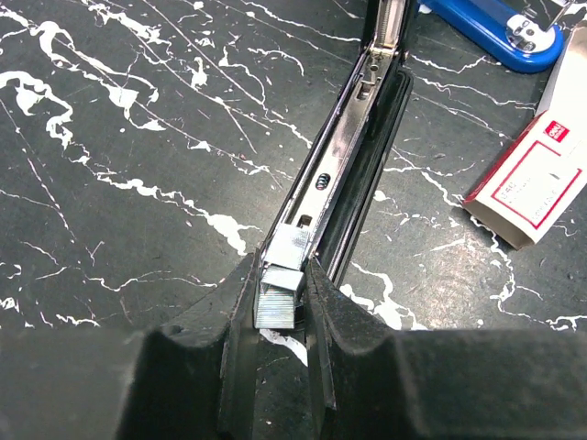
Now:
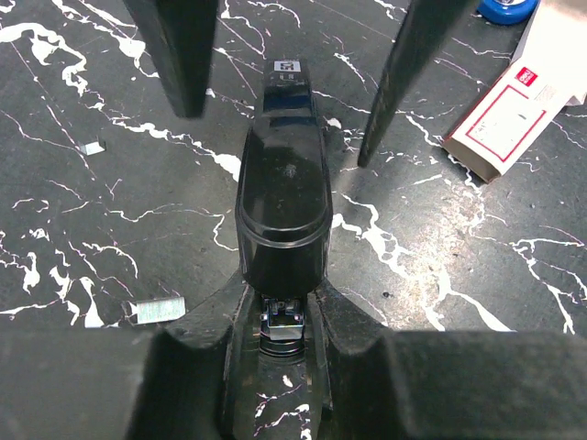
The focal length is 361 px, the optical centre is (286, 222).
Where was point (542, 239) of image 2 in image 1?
[585, 316]
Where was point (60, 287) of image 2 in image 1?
hidden
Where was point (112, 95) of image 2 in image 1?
[98, 148]
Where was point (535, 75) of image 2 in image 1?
[566, 130]
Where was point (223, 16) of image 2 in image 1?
[221, 63]
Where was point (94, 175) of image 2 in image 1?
[73, 237]
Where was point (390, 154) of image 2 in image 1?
[404, 216]
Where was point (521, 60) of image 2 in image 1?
[549, 113]
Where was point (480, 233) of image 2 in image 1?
[511, 308]
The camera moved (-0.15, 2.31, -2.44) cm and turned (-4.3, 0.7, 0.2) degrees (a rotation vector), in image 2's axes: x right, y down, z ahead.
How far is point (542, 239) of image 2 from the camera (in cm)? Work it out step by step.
Same point in image 1: (585, 316)
Lens distortion: small
Without the rotation = (585, 316) rotated by (4.3, -0.7, -0.2) degrees = (573, 286)
Parallax in y = 286 − 239 = 47 px
Pixels from centre = 286 − 222 = 64 px
Depth = (focal length × move down − pixels from centre × move ahead) / parallax = (361 × 2.31 − 64 × (-2.44)) / 47 = (833.91 − (-156.16)) / 47 = 990.07 / 47 = 21.1 cm
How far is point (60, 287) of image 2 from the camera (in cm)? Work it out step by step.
Same point in image 1: hidden, so can't triangulate
Depth ≈ 21.2 cm
